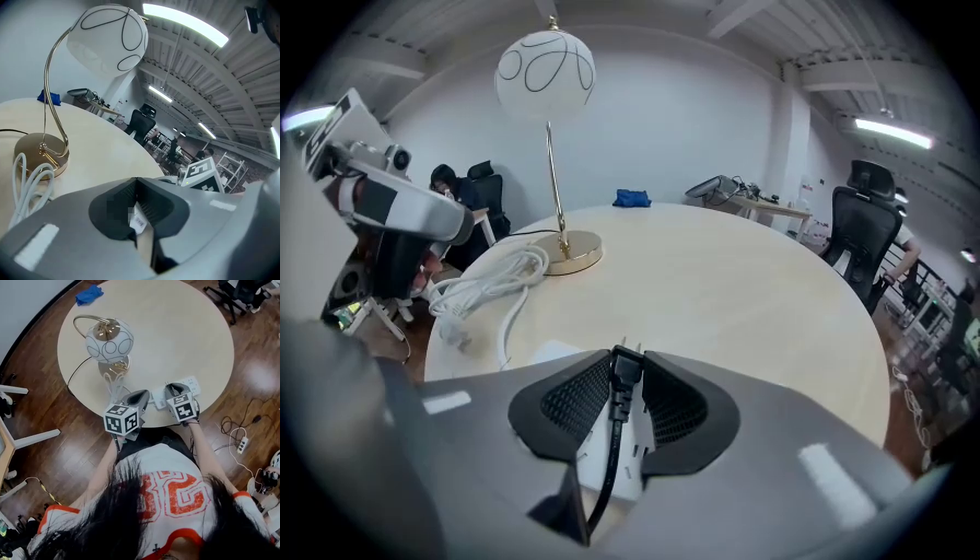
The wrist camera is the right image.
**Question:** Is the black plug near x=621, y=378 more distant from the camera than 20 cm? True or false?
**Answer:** False.

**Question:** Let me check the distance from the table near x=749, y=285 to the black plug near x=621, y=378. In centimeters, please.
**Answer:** 26 cm.

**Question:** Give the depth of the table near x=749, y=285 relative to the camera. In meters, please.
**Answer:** 0.24 m.

